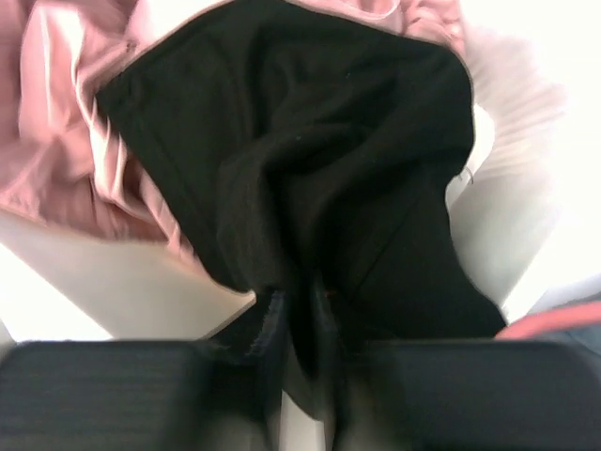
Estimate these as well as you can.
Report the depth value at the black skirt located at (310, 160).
Around 15.9 cm

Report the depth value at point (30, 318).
Around 17.9 cm

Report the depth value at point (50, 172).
Around 21.9 cm

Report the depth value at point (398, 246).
Around 14.5 cm

